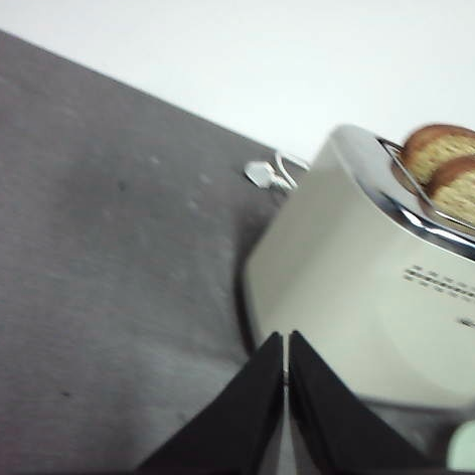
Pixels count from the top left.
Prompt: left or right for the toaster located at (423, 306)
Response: right

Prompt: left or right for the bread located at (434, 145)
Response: right

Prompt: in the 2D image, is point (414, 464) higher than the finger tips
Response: no

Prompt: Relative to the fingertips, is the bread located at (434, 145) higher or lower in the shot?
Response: higher

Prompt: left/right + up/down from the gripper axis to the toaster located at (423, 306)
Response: right by 3.7 in; down by 3.4 in

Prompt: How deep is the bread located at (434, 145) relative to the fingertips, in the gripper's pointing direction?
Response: approximately 10.3 in

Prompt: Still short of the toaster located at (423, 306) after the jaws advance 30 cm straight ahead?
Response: no

